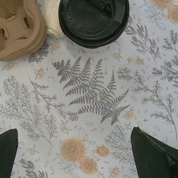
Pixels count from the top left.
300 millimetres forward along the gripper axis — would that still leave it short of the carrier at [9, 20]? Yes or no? no
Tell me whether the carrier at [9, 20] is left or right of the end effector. left
